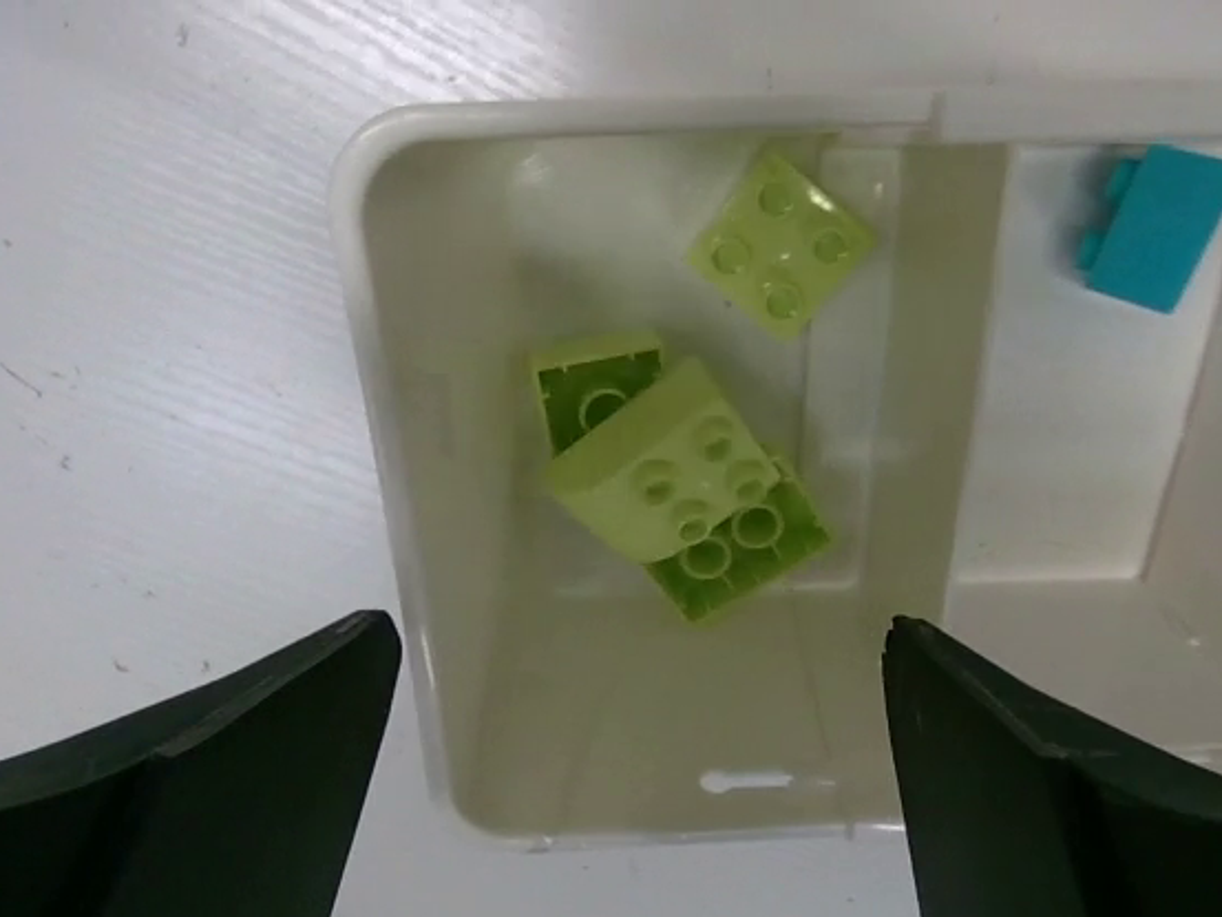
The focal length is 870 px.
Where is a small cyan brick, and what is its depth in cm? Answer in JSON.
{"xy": [1159, 222], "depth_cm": 18.5}
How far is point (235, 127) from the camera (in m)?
0.200
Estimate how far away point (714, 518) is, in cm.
21.4
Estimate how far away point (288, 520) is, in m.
0.247
